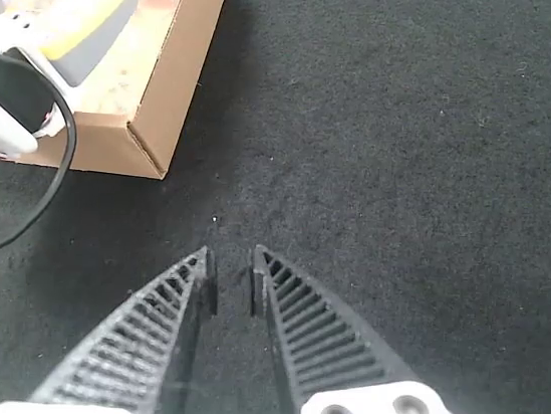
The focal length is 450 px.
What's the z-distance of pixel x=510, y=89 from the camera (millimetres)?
226 mm.
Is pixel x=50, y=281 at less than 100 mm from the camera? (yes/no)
No.
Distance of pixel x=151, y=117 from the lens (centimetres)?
21.1 cm.
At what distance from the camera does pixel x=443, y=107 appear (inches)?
9.0 in.
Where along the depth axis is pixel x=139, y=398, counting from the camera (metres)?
0.087 m.
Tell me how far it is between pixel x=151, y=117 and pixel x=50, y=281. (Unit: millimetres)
96 mm.
